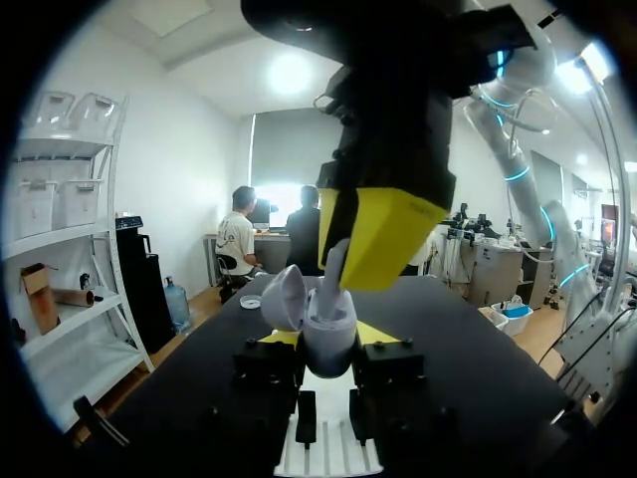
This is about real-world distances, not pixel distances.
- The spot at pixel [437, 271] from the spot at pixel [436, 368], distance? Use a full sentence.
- The spot at pixel [436, 368] lies at a distance from the spot at pixel [437, 271] of about 257.4 cm.
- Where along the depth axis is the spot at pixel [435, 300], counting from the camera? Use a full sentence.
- Relative to the camera, the spot at pixel [435, 300] sits at a depth of 52.8 cm.
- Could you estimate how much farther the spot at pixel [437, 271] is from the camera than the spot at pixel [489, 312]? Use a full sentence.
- The spot at pixel [437, 271] is more remote from the camera than the spot at pixel [489, 312] by 135.7 cm.
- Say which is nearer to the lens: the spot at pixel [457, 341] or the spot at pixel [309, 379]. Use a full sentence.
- For the spot at pixel [457, 341] versus the spot at pixel [309, 379], closer to the camera is the spot at pixel [309, 379].
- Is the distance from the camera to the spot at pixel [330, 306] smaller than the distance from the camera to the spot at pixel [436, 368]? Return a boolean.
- true
